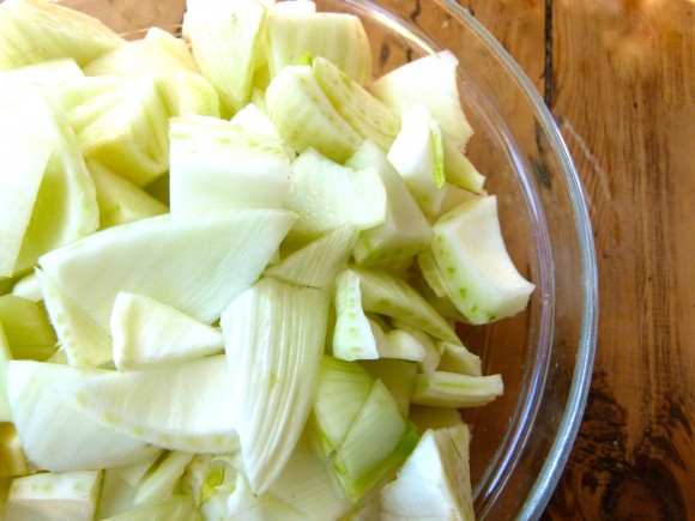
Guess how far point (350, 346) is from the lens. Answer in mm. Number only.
265
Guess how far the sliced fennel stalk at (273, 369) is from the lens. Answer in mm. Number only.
260
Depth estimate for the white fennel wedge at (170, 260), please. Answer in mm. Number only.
267
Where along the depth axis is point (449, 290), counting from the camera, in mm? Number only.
298
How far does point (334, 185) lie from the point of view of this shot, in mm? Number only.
283
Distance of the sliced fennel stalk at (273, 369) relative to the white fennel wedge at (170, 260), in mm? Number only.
38
